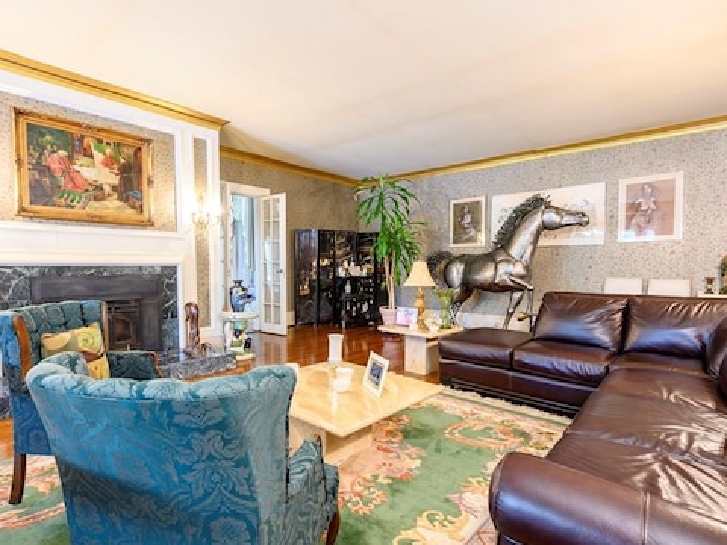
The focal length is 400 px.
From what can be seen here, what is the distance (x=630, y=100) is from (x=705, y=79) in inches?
21.5

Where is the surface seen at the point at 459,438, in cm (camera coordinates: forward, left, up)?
(255, -61, -106)

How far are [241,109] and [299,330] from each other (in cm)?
341

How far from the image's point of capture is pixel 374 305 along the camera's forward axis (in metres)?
7.30

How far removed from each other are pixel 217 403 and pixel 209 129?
14.4ft

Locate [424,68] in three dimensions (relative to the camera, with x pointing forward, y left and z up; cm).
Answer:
(343, -49, 166)

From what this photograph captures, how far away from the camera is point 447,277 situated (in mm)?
5807

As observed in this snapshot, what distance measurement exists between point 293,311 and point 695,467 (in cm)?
581

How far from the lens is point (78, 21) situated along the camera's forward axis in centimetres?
270

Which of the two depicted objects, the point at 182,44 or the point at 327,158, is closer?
the point at 182,44

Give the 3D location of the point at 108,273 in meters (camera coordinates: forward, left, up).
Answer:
(3.77, 2.46, -0.02)

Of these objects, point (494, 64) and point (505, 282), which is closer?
point (494, 64)

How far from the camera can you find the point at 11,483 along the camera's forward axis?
190 centimetres

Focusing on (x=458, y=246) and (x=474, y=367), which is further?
(x=458, y=246)

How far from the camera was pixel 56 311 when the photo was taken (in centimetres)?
211

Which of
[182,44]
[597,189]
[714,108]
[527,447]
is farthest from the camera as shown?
[597,189]

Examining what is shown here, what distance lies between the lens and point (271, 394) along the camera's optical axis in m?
0.87

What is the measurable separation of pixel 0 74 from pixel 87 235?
1.37 meters

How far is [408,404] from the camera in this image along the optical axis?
2.09 metres

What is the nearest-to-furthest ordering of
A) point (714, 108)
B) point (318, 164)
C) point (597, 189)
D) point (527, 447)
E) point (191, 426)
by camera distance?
point (191, 426)
point (527, 447)
point (714, 108)
point (597, 189)
point (318, 164)

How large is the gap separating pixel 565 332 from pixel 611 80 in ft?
7.27

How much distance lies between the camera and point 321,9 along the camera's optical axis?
8.57 ft

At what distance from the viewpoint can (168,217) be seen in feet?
13.9
